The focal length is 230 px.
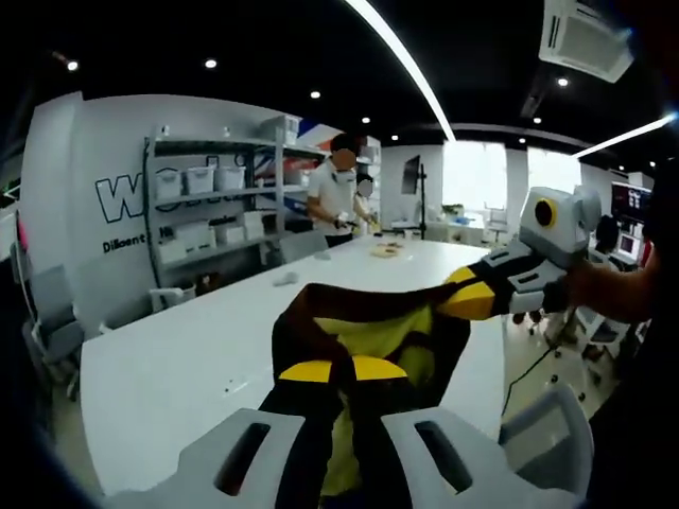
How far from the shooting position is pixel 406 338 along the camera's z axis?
14.8cm

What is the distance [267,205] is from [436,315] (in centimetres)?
324.4

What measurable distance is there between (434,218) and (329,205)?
2.268m

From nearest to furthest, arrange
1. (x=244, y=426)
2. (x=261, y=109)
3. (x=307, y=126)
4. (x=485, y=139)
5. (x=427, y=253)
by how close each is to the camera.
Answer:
1. (x=244, y=426)
2. (x=427, y=253)
3. (x=261, y=109)
4. (x=307, y=126)
5. (x=485, y=139)

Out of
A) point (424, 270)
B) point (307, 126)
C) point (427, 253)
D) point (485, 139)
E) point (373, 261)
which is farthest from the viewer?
point (485, 139)

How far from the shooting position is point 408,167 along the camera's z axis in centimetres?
216.4

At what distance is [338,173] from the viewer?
5.530 feet

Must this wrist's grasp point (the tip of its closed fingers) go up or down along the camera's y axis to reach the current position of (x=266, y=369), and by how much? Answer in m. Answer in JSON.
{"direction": "down", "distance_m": 0.255}

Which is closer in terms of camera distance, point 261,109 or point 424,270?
point 424,270

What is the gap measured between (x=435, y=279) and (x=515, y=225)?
4958 mm

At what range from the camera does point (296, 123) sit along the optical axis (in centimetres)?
266.0

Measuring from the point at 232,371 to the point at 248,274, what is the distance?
2.607m

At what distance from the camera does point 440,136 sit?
4654 millimetres

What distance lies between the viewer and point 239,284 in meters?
1.055

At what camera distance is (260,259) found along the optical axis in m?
3.027

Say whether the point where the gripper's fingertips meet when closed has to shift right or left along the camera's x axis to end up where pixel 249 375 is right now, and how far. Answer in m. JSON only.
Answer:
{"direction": "left", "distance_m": 0.237}

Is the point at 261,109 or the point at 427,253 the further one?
the point at 261,109

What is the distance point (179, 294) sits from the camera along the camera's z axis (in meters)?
1.076

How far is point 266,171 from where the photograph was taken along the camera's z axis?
2975 millimetres

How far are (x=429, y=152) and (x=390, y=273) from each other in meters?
4.945

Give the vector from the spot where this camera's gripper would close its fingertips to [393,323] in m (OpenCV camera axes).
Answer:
(0.036, -0.002, 0.020)

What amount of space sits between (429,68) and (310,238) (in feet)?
10.018

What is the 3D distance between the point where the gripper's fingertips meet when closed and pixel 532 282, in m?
0.158

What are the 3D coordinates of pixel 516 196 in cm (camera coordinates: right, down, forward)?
(417.1, -136.3, 413.9)

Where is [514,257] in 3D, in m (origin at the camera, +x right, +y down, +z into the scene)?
(0.163, 0.004, 0.170)

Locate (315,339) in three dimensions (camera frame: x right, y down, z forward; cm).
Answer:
(-1.4, 4.3, 10.5)

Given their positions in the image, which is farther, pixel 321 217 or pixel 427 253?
pixel 321 217
